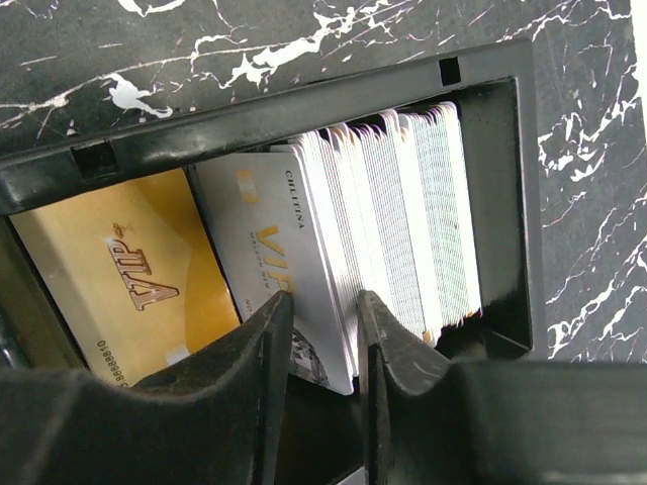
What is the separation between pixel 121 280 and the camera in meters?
0.147

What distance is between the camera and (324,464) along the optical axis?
14.9cm

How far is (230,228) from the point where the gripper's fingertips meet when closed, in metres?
0.041

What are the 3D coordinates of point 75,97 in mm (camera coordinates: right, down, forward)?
(-81, -48, 147)

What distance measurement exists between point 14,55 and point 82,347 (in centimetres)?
9.2

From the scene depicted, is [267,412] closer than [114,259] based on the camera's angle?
Yes

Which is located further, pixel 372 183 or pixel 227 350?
pixel 372 183

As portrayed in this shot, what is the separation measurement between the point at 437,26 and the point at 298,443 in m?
0.189

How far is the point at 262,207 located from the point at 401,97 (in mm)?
53

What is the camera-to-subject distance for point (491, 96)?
0.463ft

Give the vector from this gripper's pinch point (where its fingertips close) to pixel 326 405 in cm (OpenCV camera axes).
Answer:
(0.1, 4.1, 1.2)

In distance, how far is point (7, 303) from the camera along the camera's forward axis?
0.124 m

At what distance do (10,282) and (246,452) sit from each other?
0.093 meters

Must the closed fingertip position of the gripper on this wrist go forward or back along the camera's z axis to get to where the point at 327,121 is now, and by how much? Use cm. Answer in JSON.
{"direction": "back", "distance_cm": 3.2}

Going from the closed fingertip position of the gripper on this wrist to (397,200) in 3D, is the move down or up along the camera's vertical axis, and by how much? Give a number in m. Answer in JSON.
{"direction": "up", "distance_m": 0.033}

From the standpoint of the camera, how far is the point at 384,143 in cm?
13.5

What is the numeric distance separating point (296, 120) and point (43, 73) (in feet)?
0.292

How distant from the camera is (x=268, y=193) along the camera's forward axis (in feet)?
0.437

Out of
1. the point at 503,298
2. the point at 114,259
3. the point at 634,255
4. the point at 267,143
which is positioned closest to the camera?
the point at 267,143

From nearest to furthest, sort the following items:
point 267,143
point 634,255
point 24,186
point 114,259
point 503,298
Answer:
point 24,186 < point 267,143 < point 114,259 < point 503,298 < point 634,255

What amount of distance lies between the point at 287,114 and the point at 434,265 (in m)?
0.079

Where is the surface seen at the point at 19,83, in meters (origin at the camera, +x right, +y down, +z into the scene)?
(-0.094, -0.049, 0.140)

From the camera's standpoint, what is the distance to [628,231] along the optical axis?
319 millimetres

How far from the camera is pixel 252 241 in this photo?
0.496 feet

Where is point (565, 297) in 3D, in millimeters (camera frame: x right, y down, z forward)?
(171, 39, 298)

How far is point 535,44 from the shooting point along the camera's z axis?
0.767 feet
